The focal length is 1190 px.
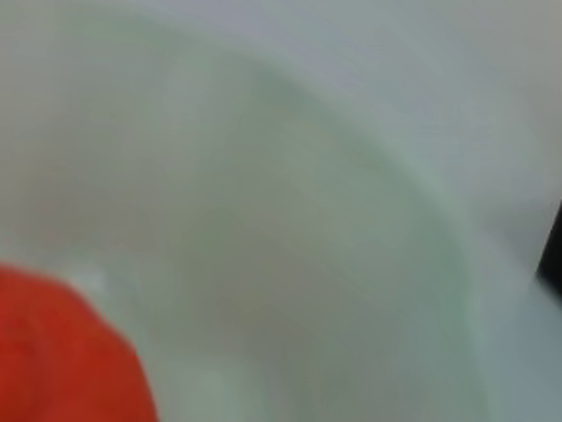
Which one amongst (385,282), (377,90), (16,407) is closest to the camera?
(16,407)

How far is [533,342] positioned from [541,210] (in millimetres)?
50

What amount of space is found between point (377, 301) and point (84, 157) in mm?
92

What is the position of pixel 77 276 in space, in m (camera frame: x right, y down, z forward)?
(-0.054, 0.017, 0.323)

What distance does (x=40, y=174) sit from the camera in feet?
1.065

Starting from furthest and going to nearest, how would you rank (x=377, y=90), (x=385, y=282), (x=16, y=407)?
(x=377, y=90) → (x=385, y=282) → (x=16, y=407)

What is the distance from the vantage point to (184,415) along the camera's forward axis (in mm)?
299

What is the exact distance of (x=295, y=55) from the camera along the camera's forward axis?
0.385 meters

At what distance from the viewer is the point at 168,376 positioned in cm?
30.5

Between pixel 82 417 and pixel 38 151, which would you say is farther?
pixel 38 151

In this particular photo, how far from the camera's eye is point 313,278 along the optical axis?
0.995 ft

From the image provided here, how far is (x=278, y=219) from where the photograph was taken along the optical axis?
1.023ft

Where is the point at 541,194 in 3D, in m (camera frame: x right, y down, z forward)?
(0.079, -0.005, 0.355)

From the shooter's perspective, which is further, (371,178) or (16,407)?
(371,178)

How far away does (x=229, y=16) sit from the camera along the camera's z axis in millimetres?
394

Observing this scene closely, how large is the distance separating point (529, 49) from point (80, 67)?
0.158 meters

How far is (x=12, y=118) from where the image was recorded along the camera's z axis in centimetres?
32.1

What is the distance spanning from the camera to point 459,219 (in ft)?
1.134

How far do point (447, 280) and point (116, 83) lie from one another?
0.105 meters

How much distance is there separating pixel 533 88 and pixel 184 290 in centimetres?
14.1

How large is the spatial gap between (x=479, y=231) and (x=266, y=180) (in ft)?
0.227

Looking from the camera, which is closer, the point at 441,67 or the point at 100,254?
the point at 100,254

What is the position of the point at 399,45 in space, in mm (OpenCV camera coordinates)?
(39, -55, 393)
